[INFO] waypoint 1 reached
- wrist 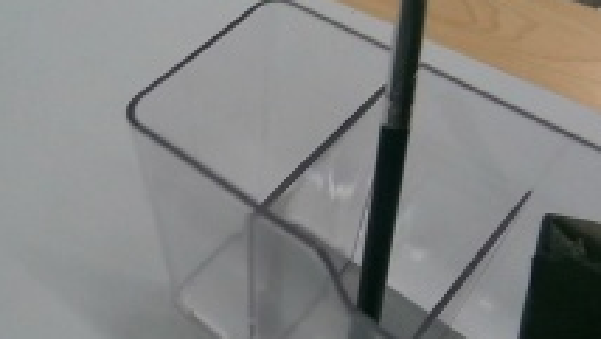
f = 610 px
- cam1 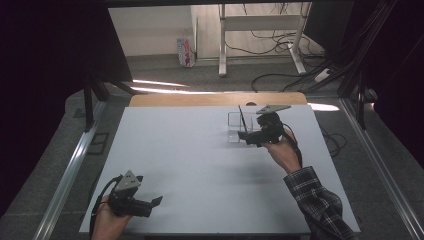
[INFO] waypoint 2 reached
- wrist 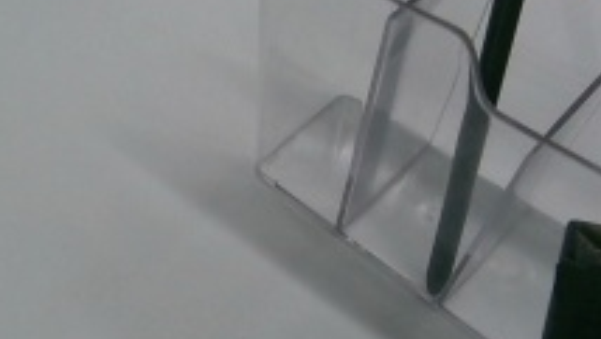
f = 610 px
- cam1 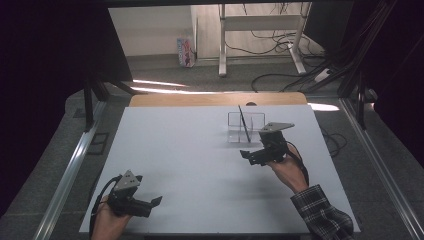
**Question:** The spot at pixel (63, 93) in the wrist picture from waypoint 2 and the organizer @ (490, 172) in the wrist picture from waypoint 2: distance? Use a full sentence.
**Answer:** The distance from the spot at pixel (63, 93) in the wrist picture from waypoint 2 to the organizer @ (490, 172) in the wrist picture from waypoint 2 is 18.5 centimetres.

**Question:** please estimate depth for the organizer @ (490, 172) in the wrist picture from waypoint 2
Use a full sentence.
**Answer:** The z-distance from the camera to the organizer @ (490, 172) in the wrist picture from waypoint 2 is 15.7 centimetres.

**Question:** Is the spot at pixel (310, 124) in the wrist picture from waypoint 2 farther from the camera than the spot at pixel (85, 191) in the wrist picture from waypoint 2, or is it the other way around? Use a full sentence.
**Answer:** Measured from the camera, the farther of the spot at pixel (310, 124) in the wrist picture from waypoint 2 and the spot at pixel (85, 191) in the wrist picture from waypoint 2 is the spot at pixel (85, 191) in the wrist picture from waypoint 2.

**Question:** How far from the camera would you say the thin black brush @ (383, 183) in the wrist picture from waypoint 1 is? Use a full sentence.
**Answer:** In camera coordinates, the thin black brush @ (383, 183) in the wrist picture from waypoint 1 has a depth of 16.7 centimetres.

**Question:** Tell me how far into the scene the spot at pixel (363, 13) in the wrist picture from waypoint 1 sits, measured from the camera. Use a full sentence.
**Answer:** The picture puts the spot at pixel (363, 13) in the wrist picture from waypoint 1 at a depth of 33.8 centimetres.

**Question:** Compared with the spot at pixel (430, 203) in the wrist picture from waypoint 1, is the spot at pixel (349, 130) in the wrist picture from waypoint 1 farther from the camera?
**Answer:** nope

